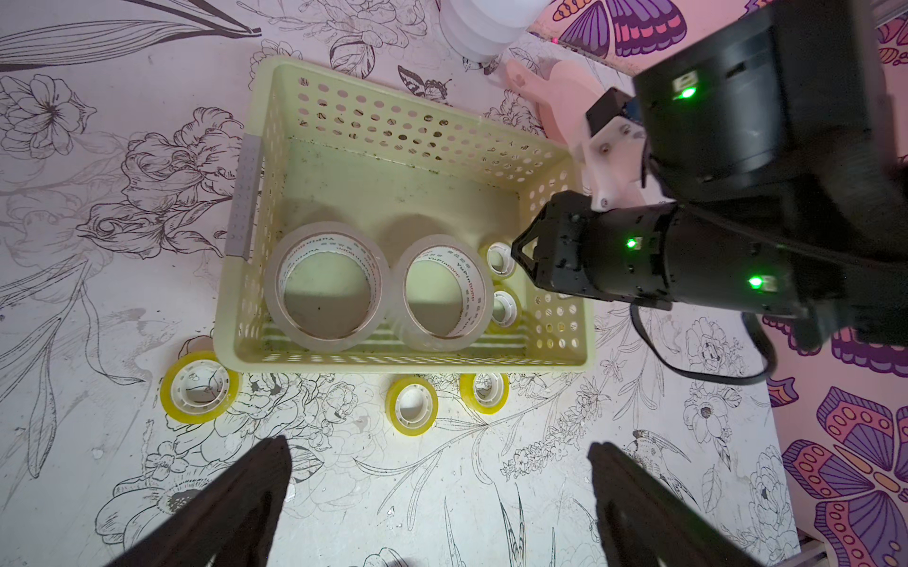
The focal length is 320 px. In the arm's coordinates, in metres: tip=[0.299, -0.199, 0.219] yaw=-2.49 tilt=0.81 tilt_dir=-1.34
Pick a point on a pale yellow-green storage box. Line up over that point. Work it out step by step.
Pale yellow-green storage box: at (379, 160)
Where the gripper would land: (347, 396)
Gap right in the picture ≈ 0.016 m
Gap up in the picture ≈ 0.223 m
Picture right, in the arm's axes = (cos(yaw), sin(yaw)) = (cos(-2.49), sin(-2.49)) = (-0.795, -0.606)
Picture up, in the arm's axes = (-sin(yaw), cos(yaw)) = (0.606, -0.795)
Move = gap right × picture right + gap up × picture up = 0.016 × (-0.795, -0.606) + 0.223 × (0.606, -0.795) = (0.122, -0.187) m
Goal = tip + move = (0.299, -0.199) + (0.122, -0.187) = (0.421, -0.386) m
Length of the move = √(0.122² + (-0.187)²) = 0.223 m
Already lined up (within 0.02 m)? 0.223 ≥ 0.02, so no
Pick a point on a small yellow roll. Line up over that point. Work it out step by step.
Small yellow roll: at (484, 390)
Where the gripper would land: (347, 396)
Gap right in the picture ≈ 0.137 m
Gap up in the picture ≈ 0.001 m
Picture right, in the arm's axes = (cos(yaw), sin(yaw)) = (cos(-2.49), sin(-2.49)) = (-0.795, -0.606)
Picture up, in the arm's axes = (-sin(yaw), cos(yaw)) = (0.606, -0.795)
Move = gap right × picture right + gap up × picture up = 0.137 × (-0.795, -0.606) + 0.001 × (0.606, -0.795) = (-0.108, -0.084) m
Goal = tip + move = (0.299, -0.199) + (-0.108, -0.084) = (0.191, -0.283) m
Length of the move = √((-0.108)² + (-0.084)²) = 0.137 m
Already lined up (within 0.02 m)? 0.137 ≥ 0.02, so no
